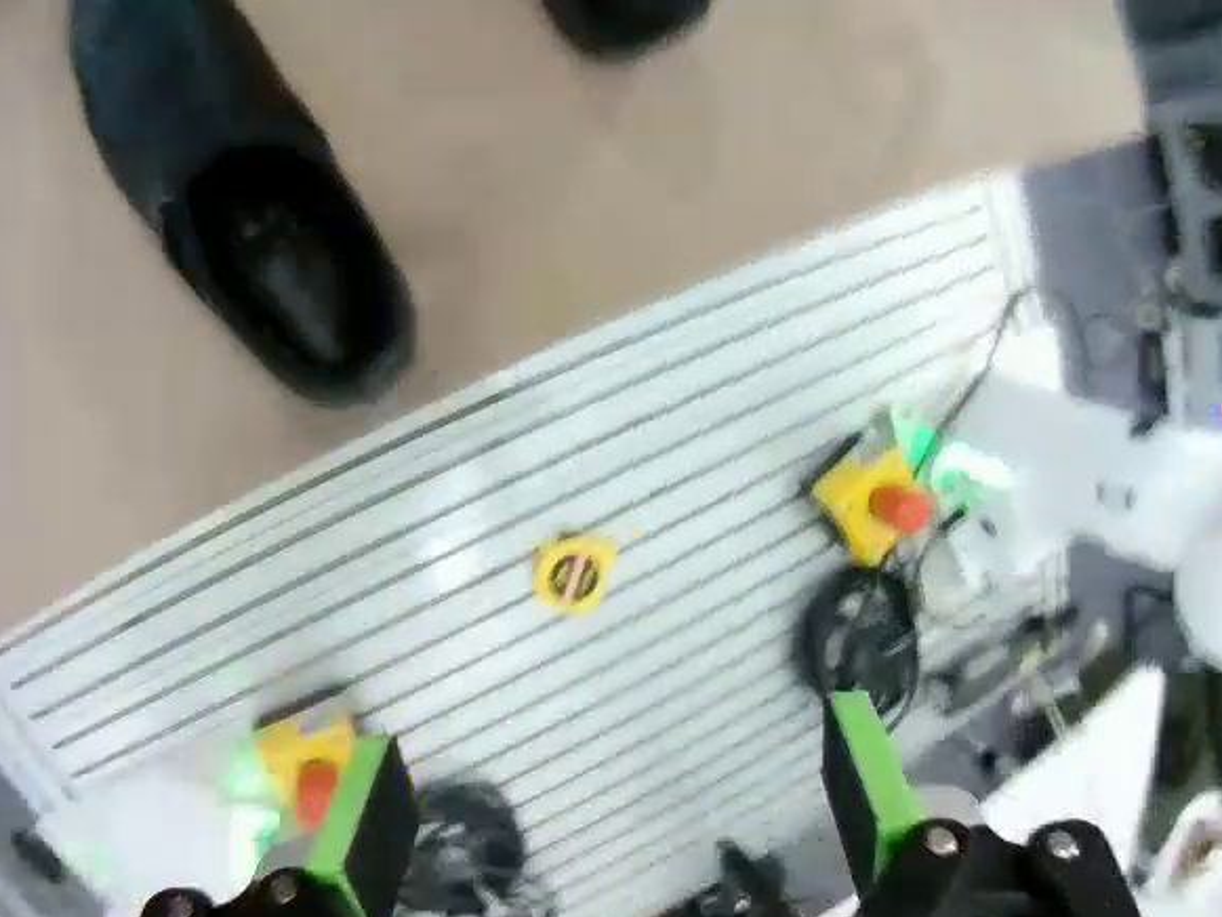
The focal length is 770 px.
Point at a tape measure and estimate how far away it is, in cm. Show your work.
Position in the image: (573, 566)
Opposite edges: (535, 575), (611, 575)
Span in pixels = 611 - 535 = 76 px
Physical span ~ 5.8 cm
Distance from the camera = focal length * physical span / span in pixels = 770 * 5.8 / 76 = 58.8 cm
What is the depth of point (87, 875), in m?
0.504
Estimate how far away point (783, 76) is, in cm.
39.5
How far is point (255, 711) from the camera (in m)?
0.539
